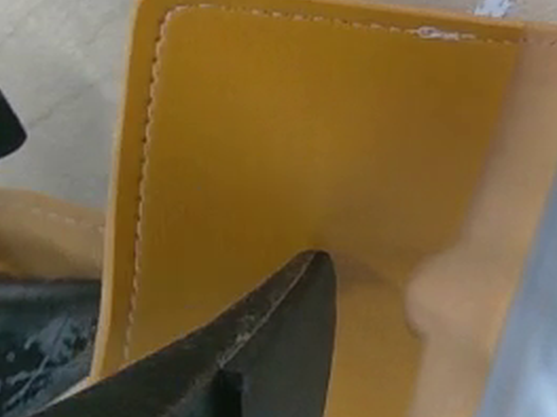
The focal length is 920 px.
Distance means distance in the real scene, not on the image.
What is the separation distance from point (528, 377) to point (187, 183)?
2.91 inches

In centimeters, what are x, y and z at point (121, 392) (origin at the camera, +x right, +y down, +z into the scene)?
(-1.4, 1.8, 9.4)

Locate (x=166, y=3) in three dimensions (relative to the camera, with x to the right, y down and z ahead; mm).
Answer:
(-15, -28, 131)

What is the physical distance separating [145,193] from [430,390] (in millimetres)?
72

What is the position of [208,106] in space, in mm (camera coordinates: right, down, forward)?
(-9, -15, 137)

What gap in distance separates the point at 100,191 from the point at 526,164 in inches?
4.46

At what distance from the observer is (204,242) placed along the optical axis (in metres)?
0.15

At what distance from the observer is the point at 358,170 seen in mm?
150

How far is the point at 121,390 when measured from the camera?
0.09 meters

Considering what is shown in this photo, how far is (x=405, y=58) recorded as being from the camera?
142 millimetres

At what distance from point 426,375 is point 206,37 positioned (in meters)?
0.08

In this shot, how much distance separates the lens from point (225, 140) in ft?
0.46

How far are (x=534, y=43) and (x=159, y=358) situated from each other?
0.277 ft

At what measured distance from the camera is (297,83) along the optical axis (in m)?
0.14

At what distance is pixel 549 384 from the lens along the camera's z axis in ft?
0.54

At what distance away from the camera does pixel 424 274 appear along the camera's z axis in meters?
0.17

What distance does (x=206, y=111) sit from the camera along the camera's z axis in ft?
0.45

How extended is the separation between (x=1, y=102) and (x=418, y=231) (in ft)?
0.26
